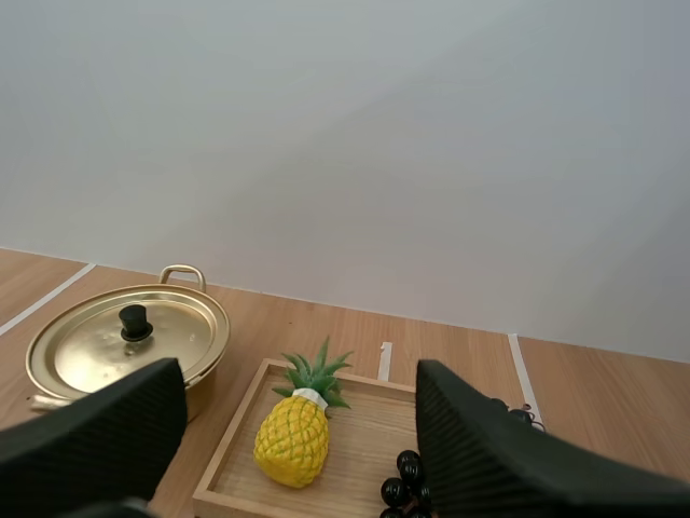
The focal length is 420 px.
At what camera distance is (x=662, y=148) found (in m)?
0.426

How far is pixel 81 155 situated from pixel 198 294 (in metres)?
0.265

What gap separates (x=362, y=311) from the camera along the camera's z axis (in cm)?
57.3

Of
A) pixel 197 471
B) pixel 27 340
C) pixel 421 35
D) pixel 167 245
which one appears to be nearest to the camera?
pixel 197 471

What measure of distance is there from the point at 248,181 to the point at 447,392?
46.7 centimetres

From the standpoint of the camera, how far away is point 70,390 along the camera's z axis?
32.6 cm

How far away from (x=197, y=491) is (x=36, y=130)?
0.492m

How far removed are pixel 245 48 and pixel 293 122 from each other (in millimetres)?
90

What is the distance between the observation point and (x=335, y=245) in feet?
1.768

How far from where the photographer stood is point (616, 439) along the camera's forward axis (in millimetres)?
417

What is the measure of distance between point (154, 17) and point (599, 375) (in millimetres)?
647

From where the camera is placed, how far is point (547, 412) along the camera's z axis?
1.447 feet

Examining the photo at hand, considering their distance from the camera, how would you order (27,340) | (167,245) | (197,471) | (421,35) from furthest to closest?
1. (167,245)
2. (27,340)
3. (421,35)
4. (197,471)

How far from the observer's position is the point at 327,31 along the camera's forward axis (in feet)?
1.395

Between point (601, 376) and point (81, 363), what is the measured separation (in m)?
0.555

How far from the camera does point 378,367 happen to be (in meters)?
0.481

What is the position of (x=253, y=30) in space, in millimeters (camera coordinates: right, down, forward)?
(-98, -244, 434)

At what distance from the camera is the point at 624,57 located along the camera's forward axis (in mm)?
397

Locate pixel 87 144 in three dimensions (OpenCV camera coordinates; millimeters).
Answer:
(-330, -151, 525)

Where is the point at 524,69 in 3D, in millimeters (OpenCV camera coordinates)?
(177, -194, 414)

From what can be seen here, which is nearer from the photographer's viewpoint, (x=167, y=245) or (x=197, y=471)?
(x=197, y=471)

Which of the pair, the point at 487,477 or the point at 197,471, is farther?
the point at 197,471

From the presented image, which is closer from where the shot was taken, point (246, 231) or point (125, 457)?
point (125, 457)
